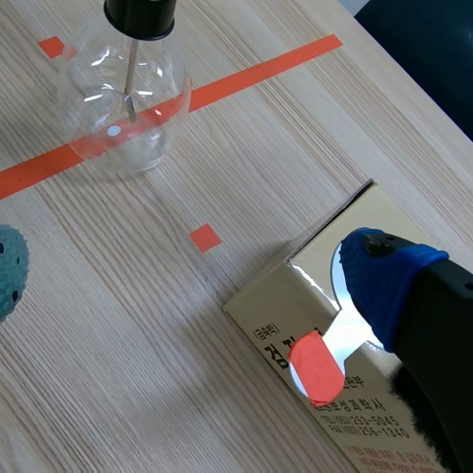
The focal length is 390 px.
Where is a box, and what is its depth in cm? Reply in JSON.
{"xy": [289, 303], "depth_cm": 21.5}
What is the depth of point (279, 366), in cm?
26.5
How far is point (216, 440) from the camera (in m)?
0.249
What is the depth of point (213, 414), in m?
0.255
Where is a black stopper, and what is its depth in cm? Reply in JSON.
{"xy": [147, 20], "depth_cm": 20.8}
